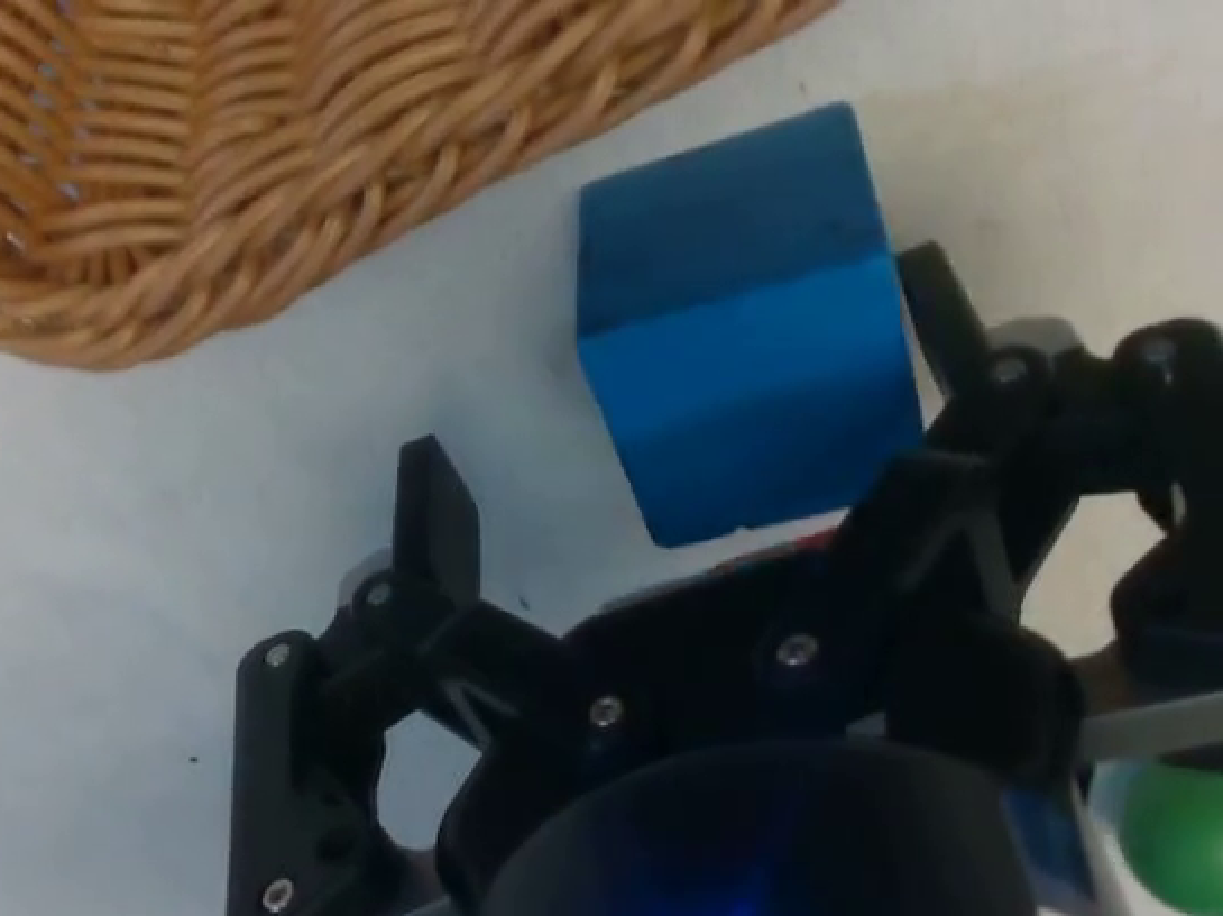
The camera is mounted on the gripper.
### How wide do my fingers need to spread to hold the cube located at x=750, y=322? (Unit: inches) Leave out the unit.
1.9

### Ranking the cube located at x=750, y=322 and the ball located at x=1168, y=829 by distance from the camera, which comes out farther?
ball

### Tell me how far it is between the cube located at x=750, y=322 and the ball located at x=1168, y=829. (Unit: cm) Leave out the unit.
19.7

